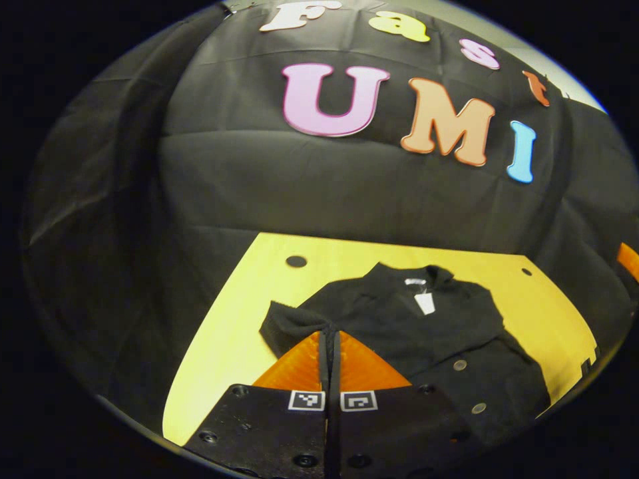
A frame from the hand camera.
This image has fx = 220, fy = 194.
What distance is the black garment at (419, 332) from the camera at?
=> 31.3 centimetres
Which is nearest the camera out of point (219, 225) and the yellow tabletop at (225, 332)?
=> the yellow tabletop at (225, 332)
What's the distance to point (371, 94) from the camera position?
=> 47.2 centimetres
Find the depth of point (420, 343).
=> 28.6 centimetres
For the log: distance between the yellow tabletop at (225, 332) and the black garment at (419, 332)?
=> 33.6 centimetres
